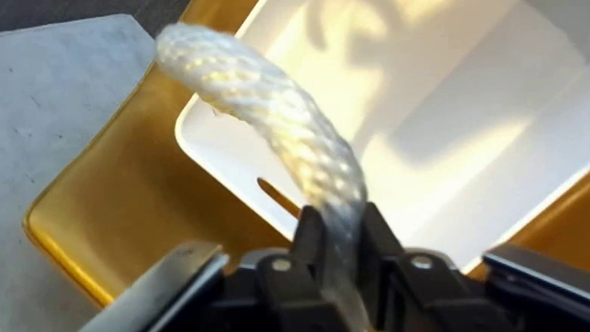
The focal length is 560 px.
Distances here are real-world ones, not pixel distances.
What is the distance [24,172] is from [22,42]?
1.082ft

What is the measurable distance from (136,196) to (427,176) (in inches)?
12.92

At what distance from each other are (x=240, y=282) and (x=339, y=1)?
535mm

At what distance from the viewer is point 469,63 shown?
2.001 feet

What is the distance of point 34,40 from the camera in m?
0.99

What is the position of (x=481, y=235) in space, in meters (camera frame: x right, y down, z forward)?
(0.172, 0.065, 0.534)

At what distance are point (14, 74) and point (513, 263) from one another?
0.91 meters

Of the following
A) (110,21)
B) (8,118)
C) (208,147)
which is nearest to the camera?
(208,147)

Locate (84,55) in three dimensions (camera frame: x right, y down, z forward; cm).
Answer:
(-43.0, -22.6, 110.9)

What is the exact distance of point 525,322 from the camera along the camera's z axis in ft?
0.40

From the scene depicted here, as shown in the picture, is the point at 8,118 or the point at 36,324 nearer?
the point at 36,324

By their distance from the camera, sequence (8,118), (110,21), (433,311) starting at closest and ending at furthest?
(433,311)
(8,118)
(110,21)

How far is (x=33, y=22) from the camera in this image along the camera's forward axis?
154.8 cm

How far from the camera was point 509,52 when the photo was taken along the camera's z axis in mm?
603

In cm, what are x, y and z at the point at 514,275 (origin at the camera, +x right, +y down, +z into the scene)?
(4.8, 2.4, 12.7)

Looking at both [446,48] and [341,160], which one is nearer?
[341,160]

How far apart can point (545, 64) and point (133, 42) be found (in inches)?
40.81

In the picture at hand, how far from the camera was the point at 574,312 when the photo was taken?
0.12 m

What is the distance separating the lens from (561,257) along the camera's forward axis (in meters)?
0.67

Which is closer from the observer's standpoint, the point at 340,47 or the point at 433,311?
the point at 433,311

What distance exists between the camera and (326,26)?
0.62 m

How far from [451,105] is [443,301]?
53.5cm

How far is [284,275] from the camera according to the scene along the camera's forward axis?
0.408ft
